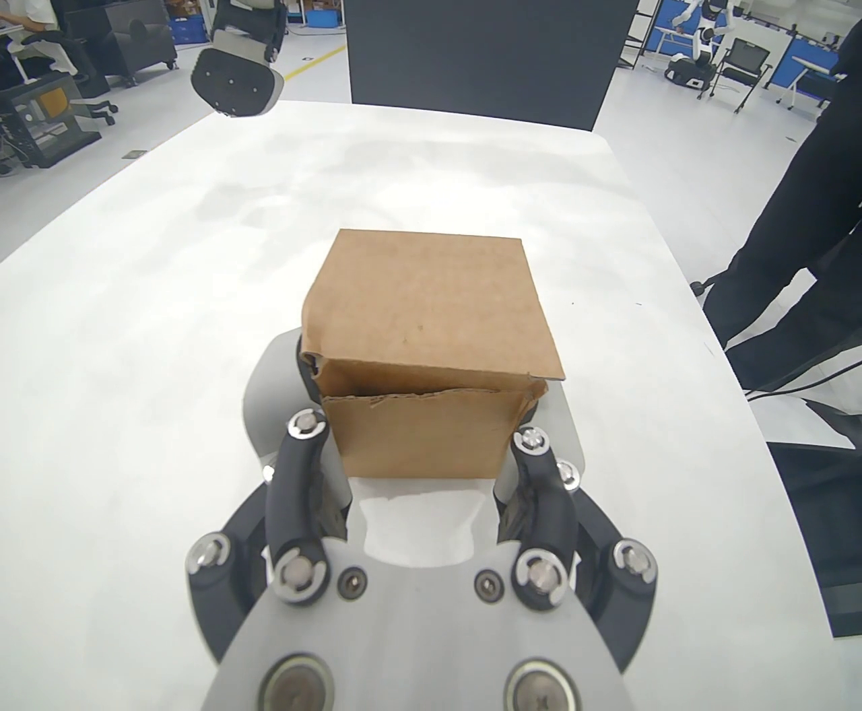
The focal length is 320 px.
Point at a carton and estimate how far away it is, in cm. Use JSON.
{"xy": [432, 316], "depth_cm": 10.7}
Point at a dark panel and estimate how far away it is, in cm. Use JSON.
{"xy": [472, 60], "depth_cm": 83.4}
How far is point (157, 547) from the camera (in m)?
0.131
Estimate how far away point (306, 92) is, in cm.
275.6
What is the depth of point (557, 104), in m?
0.879
